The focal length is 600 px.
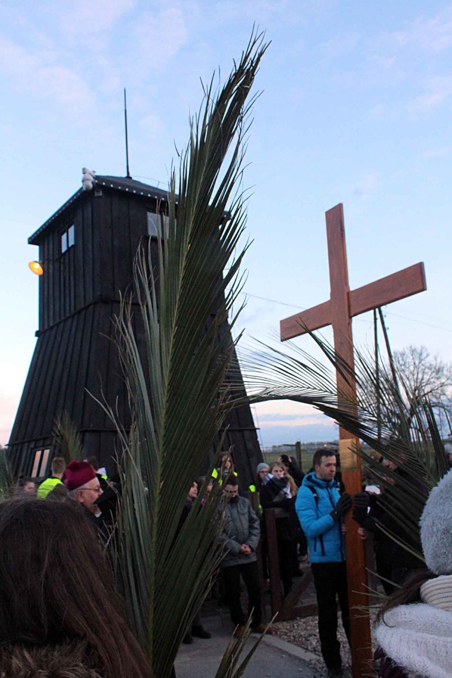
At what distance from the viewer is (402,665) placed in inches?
50.4

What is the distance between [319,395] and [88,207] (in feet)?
37.1

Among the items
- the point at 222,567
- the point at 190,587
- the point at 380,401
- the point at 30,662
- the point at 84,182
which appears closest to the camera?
the point at 30,662

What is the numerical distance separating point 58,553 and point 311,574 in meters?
5.98

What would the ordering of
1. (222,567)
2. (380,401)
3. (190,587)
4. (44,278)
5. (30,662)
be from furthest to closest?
(44,278)
(222,567)
(380,401)
(190,587)
(30,662)

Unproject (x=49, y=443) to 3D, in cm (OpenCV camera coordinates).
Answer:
(-380, 225, 1283)

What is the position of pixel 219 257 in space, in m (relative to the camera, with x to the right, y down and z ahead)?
(-0.02, -0.26, 1.90)

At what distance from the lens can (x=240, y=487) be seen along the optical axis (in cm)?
1269

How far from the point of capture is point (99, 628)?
119 cm

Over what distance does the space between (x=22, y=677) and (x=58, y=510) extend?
1.09ft

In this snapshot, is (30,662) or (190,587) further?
(190,587)

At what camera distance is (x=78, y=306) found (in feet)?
44.3

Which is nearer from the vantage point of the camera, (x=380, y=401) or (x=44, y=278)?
(x=380, y=401)

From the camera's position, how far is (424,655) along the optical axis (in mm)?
1210

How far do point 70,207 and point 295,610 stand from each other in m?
10.4

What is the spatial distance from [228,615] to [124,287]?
25.0ft

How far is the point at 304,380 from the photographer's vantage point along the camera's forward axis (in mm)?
3229

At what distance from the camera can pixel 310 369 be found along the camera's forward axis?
3.23m

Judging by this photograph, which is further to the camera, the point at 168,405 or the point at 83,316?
the point at 83,316

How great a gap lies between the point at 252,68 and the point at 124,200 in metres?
12.2

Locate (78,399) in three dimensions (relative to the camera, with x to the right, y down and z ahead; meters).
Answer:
(-3.02, 1.23, 12.23)

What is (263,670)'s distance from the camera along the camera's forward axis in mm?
5070

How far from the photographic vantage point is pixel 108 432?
11.8 metres
